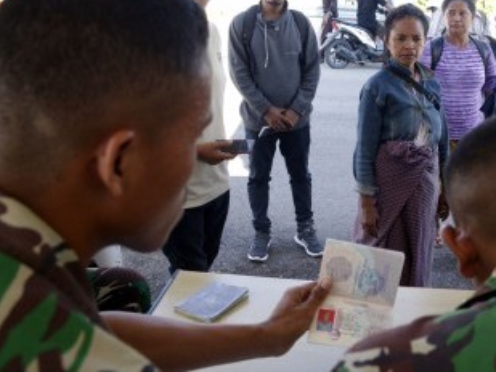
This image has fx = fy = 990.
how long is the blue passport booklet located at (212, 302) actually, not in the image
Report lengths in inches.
4.8 inches.

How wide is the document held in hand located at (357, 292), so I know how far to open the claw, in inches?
5.0 inches.

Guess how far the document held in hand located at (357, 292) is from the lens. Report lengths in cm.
157.3 centimeters.

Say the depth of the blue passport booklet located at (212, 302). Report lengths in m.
1.649 meters.

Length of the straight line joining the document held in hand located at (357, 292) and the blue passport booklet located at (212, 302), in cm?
25.0 centimeters.

